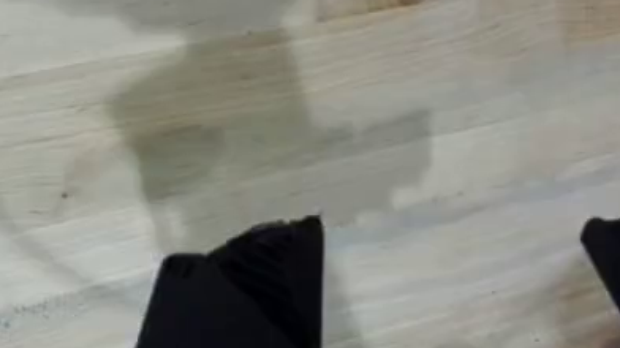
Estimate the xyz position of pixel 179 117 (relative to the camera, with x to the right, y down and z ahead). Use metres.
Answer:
(-0.082, -0.035, 0.367)

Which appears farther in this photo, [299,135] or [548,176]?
[548,176]

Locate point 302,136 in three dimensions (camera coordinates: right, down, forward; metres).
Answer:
(-0.005, -0.025, 0.389)

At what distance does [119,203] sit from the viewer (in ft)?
1.214

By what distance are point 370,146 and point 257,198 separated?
0.285 feet

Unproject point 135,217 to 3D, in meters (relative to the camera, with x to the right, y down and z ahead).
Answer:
(-0.113, 0.028, 0.375)

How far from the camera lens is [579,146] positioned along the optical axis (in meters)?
0.441

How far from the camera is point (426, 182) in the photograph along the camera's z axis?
0.417m

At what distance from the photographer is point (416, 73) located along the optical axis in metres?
0.397

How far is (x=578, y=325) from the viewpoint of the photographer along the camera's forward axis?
0.481m

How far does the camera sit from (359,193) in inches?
16.04

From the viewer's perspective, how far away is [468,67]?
40.5cm

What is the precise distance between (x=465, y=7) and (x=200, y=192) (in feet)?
0.720

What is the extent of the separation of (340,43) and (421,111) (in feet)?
0.248

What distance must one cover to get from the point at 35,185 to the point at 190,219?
0.095 meters

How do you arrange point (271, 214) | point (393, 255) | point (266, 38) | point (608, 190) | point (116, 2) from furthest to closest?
point (608, 190), point (393, 255), point (271, 214), point (266, 38), point (116, 2)

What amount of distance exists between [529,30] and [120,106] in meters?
0.284

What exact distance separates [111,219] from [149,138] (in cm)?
5.8

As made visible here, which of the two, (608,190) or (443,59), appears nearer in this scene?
(443,59)

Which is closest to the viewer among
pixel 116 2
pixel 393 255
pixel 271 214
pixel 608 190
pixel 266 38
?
pixel 116 2

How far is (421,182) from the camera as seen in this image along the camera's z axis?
0.417 meters

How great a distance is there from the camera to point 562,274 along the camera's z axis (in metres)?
0.465

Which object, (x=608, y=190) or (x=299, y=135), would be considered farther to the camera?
(x=608, y=190)
